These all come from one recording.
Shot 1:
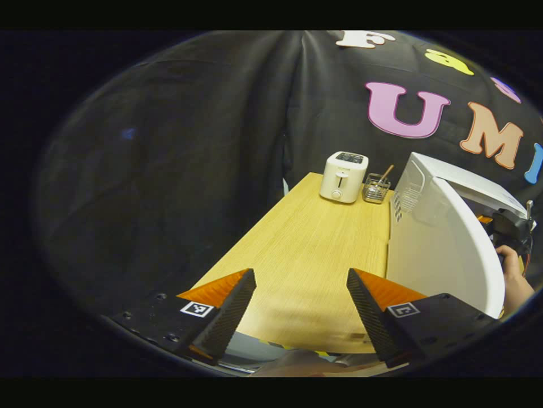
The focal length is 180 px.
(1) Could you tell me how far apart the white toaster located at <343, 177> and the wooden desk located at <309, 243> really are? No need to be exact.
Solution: Roughly 23 cm
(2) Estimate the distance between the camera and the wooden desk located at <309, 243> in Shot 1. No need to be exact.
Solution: Roughly 41 cm
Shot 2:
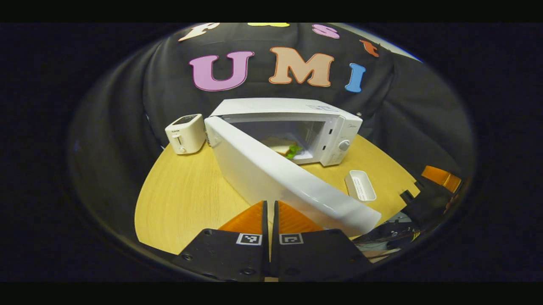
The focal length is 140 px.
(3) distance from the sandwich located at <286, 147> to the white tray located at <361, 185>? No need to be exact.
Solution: Roughly 30 cm
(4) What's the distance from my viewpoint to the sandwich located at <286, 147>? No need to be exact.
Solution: Roughly 42 cm
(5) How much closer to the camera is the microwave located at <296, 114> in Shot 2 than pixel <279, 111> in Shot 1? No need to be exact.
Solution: 30 cm
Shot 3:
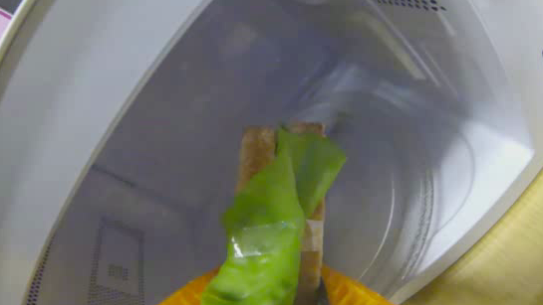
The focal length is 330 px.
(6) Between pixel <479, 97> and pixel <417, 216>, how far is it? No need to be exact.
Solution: Roughly 9 cm
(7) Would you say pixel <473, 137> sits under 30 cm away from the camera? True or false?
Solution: True
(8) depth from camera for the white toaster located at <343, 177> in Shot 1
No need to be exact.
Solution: Roughly 47 cm
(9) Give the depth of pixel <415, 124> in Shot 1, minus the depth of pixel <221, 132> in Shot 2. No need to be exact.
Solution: 22 cm
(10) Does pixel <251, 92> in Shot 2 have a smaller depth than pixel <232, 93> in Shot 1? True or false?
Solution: False
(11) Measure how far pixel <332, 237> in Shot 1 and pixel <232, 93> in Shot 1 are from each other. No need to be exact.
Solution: Roughly 54 cm
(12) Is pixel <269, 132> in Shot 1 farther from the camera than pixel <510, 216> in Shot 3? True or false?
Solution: True
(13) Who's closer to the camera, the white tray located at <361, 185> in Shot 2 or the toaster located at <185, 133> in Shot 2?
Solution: The white tray
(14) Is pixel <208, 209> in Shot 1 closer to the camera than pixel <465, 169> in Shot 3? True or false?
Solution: False
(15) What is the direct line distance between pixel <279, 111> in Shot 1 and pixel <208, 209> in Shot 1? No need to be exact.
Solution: Roughly 48 cm
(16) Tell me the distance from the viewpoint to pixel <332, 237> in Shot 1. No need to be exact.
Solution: Roughly 42 cm
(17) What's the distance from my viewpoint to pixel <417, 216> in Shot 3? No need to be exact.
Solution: Roughly 18 cm
